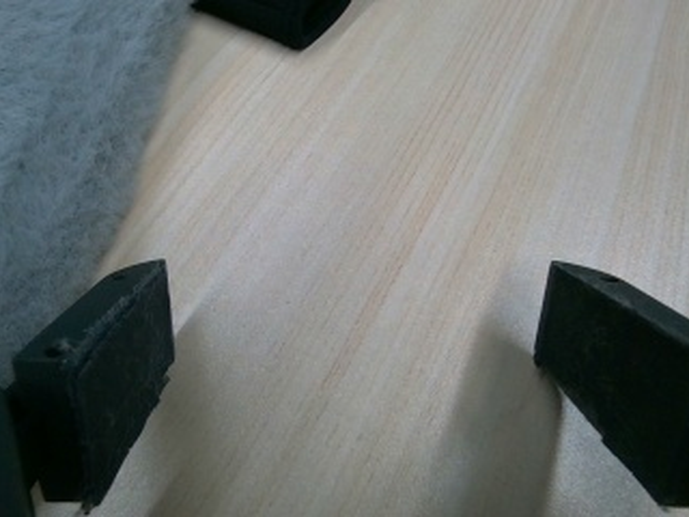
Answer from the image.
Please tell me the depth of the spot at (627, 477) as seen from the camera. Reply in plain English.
Estimated at 0.097 meters.
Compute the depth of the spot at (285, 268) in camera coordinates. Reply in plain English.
About 0.114 meters from the camera.
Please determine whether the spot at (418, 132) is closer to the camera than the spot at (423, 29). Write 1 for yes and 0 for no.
1
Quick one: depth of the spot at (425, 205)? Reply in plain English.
Depth: 0.125 meters.
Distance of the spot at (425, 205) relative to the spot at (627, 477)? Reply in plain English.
roughly 0.073 meters
